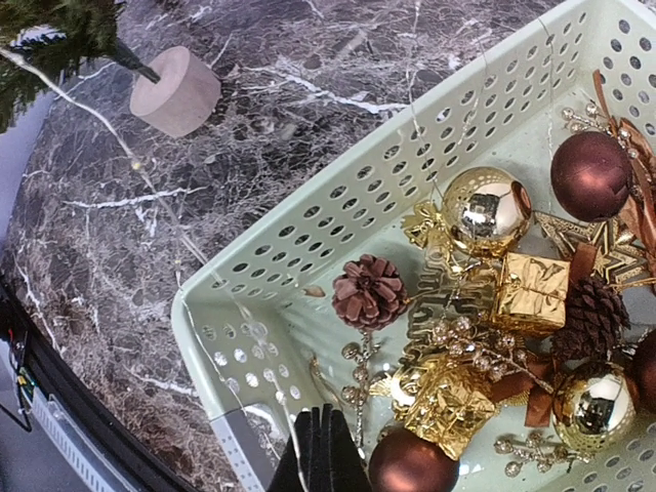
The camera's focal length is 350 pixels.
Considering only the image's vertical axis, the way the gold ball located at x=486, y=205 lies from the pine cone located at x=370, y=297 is up.
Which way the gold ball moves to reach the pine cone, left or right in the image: left.
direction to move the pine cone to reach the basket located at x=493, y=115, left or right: right
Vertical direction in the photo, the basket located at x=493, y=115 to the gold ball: down.
